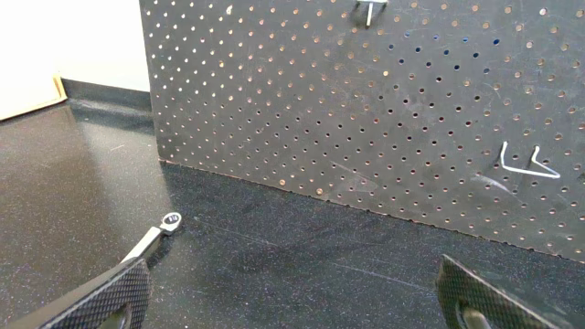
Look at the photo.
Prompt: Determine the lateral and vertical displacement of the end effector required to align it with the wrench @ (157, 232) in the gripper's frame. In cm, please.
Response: Left by 14.7 centimeters and down by 12.8 centimeters

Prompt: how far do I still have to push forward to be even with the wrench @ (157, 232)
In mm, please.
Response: 166 millimeters

